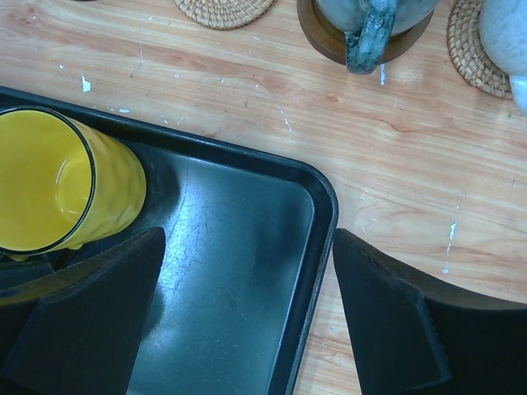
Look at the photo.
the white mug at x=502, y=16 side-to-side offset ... 0.163 m to the right
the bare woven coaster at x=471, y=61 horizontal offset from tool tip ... 0.174 m to the right
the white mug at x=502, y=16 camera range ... 0.207 m
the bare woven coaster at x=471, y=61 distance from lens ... 0.252 m
